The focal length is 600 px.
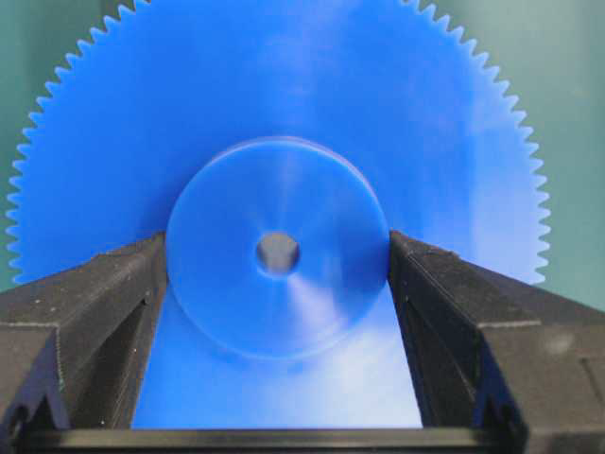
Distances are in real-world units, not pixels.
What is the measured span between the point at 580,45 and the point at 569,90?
0.064 feet

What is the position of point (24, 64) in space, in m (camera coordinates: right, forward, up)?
(-0.129, 0.290, 0.077)

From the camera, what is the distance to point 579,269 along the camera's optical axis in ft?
0.799

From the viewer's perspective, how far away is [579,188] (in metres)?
0.246

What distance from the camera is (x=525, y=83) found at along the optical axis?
0.842ft

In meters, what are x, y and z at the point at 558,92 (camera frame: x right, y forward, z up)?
(0.113, 0.253, 0.055)

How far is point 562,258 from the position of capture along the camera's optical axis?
0.806 feet

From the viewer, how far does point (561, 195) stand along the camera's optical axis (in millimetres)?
248

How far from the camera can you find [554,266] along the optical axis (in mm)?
247

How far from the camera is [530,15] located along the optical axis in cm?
25.8

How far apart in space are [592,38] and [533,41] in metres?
0.023

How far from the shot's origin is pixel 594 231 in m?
0.244

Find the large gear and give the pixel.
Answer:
(285, 124)
